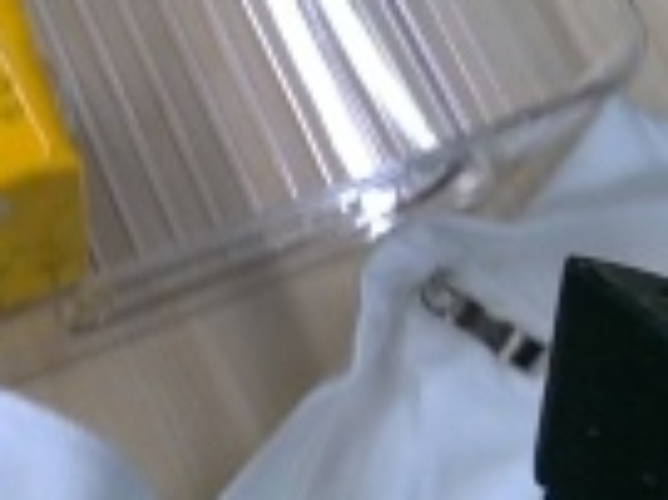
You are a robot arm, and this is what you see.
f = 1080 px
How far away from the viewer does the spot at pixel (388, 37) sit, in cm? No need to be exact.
The spot at pixel (388, 37) sits 29 centimeters from the camera.
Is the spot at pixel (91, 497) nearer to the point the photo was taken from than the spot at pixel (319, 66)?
Yes.
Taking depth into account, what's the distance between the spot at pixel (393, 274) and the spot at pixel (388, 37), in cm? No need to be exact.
The 3D distance between the spot at pixel (393, 274) and the spot at pixel (388, 37) comes to 9 centimeters.
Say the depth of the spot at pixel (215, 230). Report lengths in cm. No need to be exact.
By my estimate, the spot at pixel (215, 230) is 27 centimeters from the camera.
